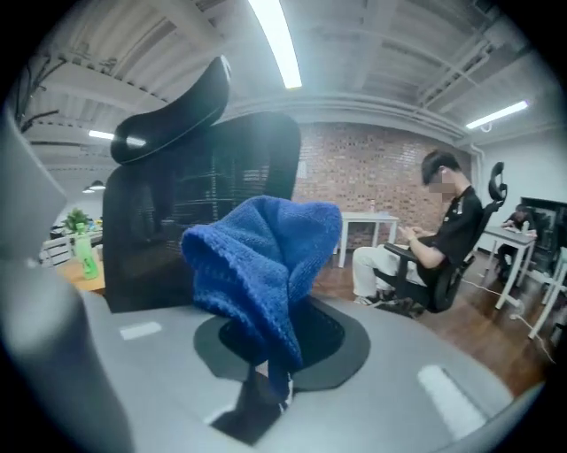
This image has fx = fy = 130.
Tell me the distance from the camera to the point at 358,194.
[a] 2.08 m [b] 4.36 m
[a]
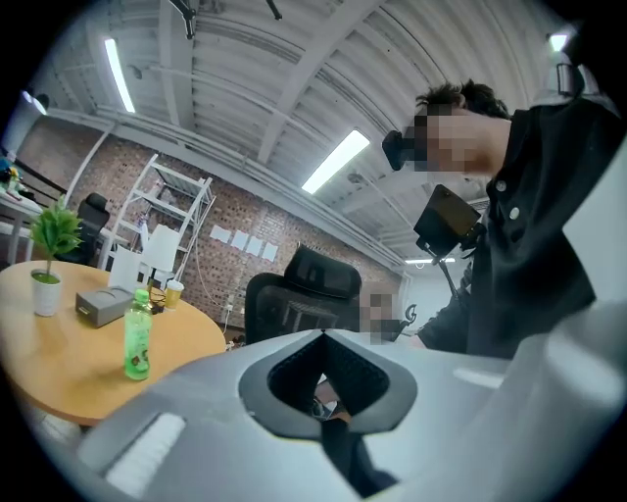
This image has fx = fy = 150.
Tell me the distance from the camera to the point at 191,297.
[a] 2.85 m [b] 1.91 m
[b]
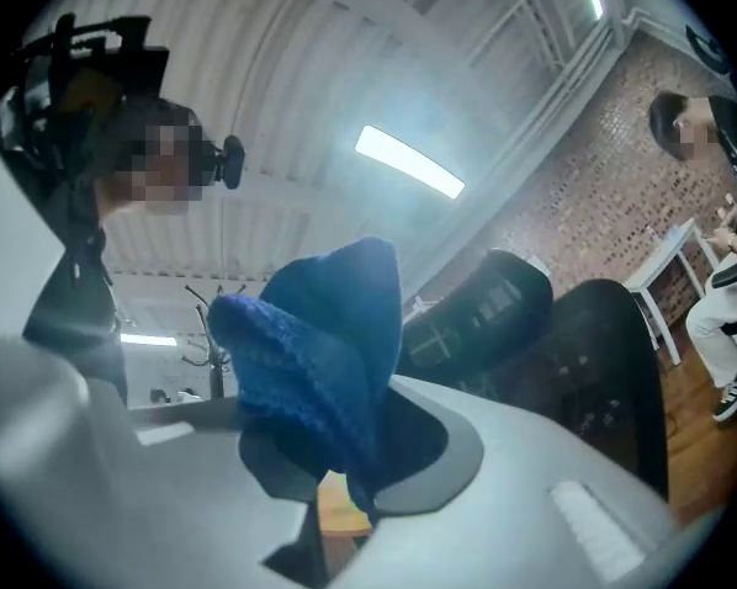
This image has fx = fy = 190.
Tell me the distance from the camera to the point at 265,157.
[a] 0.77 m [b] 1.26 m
[b]
